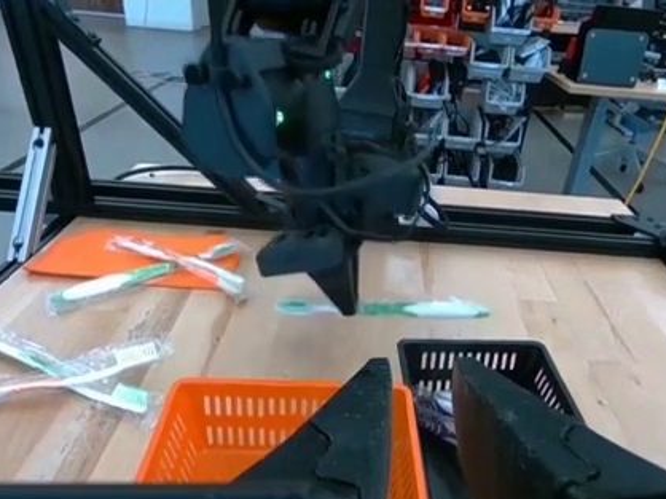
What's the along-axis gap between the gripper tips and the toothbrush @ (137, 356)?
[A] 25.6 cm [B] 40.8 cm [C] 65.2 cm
[A] 25.6 cm
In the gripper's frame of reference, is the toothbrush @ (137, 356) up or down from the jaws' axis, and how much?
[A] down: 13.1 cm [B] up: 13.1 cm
[A] down: 13.1 cm
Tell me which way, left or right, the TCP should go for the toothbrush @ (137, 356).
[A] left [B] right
[A] left
